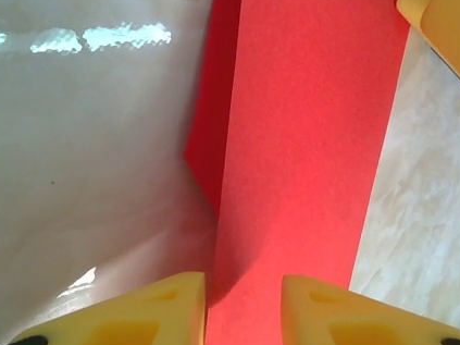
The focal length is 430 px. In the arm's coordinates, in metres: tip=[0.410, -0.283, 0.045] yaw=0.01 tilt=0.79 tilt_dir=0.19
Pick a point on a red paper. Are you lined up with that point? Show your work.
Red paper: pixel (285, 144)
Where the gripper would land, going straight down: (173, 245)
Offset right in the picture ≈ 0.038 m
Offset up in the picture ≈ 0.020 m
Picture right, in the arm's axes = (cos(yaw), sin(yaw)) = (cos(0.01), sin(0.01)) = (1.000, 0.010)
Picture up, in the arm's axes = (-sin(yaw), cos(yaw)) = (-0.010, 1.000)
Move = offset right × picture right + offset up × picture up = 0.038 × (1.000, 0.010) + 0.020 × (-0.010, 1.000) = (0.038, 0.020) m
Target = tip + move = (0.410, -0.283) + (0.038, 0.020) = (0.448, -0.263) m
Length of the move = √(0.038² + 0.020²) = 0.043 m
Lined up (within 0.02 m)? 0.043 ≥ 0.02, so no
